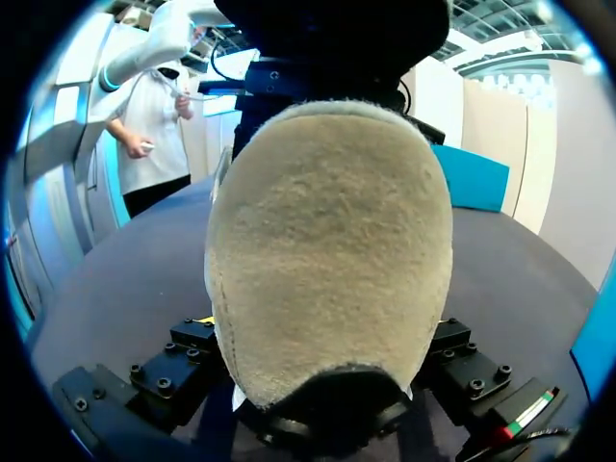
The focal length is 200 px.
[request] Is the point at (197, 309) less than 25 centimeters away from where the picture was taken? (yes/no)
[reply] Yes
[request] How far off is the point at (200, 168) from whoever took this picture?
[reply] The camera is 179.4 centimeters from the point at (200, 168).
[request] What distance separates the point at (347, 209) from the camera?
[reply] About 4.3 centimeters.
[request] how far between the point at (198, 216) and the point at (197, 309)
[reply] roughly 22.7 centimeters
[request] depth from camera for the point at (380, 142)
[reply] 4.2 centimeters from the camera.
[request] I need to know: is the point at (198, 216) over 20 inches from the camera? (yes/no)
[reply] No
